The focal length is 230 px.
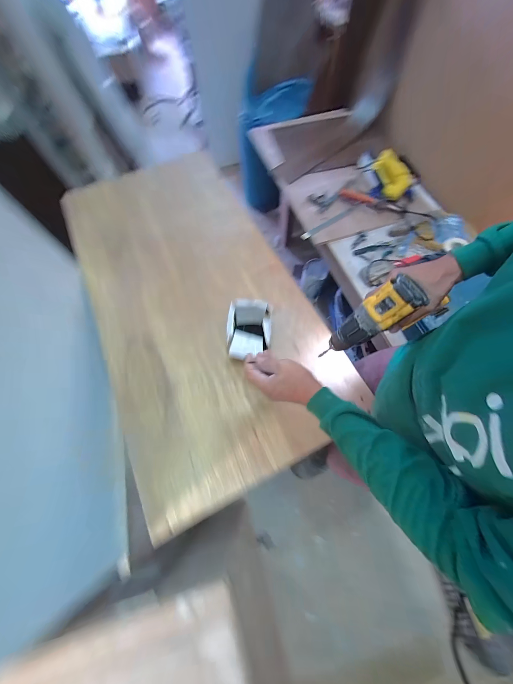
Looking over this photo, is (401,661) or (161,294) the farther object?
(401,661)

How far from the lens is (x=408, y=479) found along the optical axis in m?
0.287

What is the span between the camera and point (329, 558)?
1091mm

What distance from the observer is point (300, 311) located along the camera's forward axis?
0.691m

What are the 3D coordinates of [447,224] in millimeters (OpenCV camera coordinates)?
(847, -521, 1031)

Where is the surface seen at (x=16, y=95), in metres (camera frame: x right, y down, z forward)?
(-0.966, -0.993, 0.939)

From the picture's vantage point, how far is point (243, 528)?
109.7 centimetres

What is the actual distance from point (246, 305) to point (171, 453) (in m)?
0.409

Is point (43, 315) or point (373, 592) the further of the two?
point (373, 592)

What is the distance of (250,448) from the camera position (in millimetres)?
561

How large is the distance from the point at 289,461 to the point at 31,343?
915 millimetres

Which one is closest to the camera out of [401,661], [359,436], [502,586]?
[502,586]

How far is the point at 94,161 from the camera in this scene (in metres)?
1.257

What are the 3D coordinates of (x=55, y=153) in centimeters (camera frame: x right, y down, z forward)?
(-90.9, -85.0, 105.0)

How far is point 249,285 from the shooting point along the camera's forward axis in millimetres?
759

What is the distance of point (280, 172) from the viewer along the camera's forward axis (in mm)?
1225

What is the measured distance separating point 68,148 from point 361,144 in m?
1.493

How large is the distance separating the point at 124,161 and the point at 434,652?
278.8 centimetres

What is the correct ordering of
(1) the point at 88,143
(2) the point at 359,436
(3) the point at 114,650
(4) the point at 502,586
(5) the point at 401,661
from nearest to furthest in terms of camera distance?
(4) the point at 502,586 → (2) the point at 359,436 → (3) the point at 114,650 → (5) the point at 401,661 → (1) the point at 88,143

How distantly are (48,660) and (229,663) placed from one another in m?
0.332

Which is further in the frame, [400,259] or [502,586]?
[400,259]

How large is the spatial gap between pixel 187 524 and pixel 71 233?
95.5 cm

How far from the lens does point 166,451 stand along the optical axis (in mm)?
569
